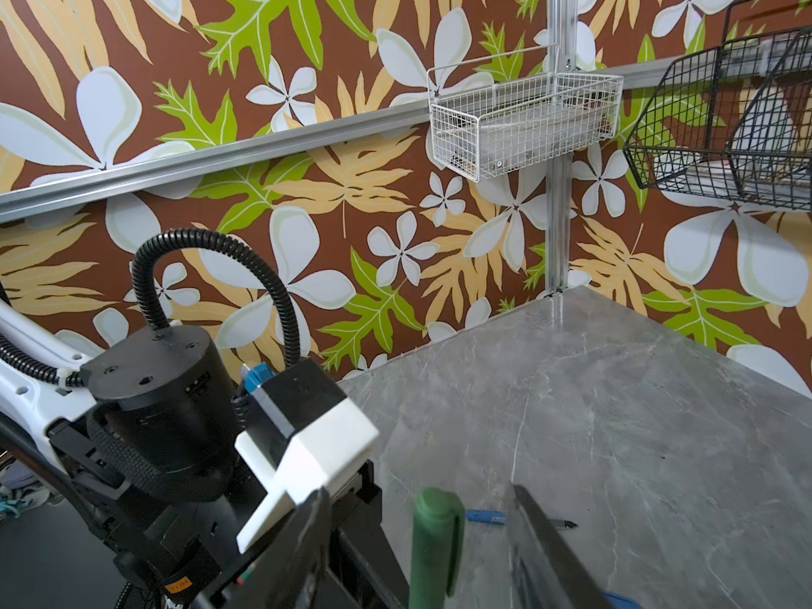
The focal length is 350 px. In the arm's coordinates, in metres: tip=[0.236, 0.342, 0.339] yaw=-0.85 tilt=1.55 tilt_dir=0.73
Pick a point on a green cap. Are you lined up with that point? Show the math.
Green cap: pixel (439, 513)
Going straight down, the gripper lands at: (419, 545)
Gap right in the picture ≈ 0.007 m
Gap up in the picture ≈ 0.005 m
Picture right, in the arm's axes = (cos(yaw), sin(yaw)) = (cos(-0.85), sin(-0.85)) = (0.660, -0.751)
Picture up, in the arm's axes = (-sin(yaw), cos(yaw)) = (0.751, 0.660)
Move = gap right × picture right + gap up × picture up = 0.007 × (0.660, -0.751) + 0.005 × (0.751, 0.660) = (0.008, -0.002) m
Goal = tip + move = (0.236, 0.342) + (0.008, -0.002) = (0.244, 0.340) m
Distance to move = √(0.008² + (-0.002)²) = 0.008 m
Lined up (within 0.02 m)? 0.008 < 0.02, so yes
